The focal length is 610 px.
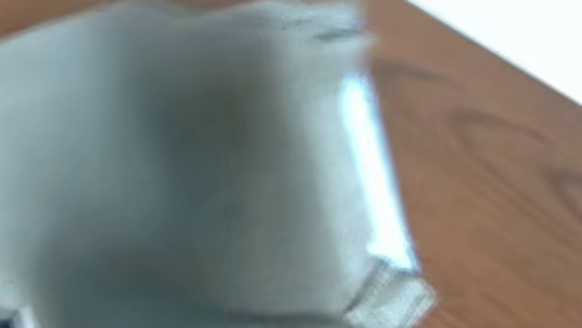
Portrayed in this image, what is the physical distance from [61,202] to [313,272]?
134 mm

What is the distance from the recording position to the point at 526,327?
1.752 ft

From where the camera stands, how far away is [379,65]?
58.1 cm

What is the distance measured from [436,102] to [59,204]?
1.325 ft

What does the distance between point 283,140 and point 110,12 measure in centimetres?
11.4

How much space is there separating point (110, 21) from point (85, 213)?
0.101m

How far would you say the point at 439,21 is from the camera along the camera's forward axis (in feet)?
2.068

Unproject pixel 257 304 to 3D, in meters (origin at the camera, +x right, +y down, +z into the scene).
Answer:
(-0.018, 0.071, 0.304)

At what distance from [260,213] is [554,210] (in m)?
0.376

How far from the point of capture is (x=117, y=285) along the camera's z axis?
27.0 centimetres

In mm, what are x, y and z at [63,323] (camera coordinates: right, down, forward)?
(-96, 67, 245)

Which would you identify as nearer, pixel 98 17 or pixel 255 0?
pixel 98 17

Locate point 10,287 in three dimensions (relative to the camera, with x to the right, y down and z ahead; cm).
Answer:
(-11.9, 5.2, 24.5)

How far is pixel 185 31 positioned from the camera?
1.068 ft

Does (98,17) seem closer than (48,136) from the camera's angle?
No

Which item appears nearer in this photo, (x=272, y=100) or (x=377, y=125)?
(x=272, y=100)

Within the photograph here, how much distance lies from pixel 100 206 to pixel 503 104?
0.456 m

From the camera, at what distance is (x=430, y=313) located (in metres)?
0.503

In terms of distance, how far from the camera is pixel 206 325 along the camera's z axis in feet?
0.938

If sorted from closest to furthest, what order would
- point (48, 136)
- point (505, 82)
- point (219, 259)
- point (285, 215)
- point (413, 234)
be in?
point (48, 136) → point (219, 259) → point (285, 215) → point (413, 234) → point (505, 82)

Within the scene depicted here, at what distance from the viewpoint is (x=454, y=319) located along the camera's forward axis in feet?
1.675

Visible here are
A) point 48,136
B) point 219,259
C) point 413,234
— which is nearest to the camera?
point 48,136

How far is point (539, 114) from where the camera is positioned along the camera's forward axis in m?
0.634
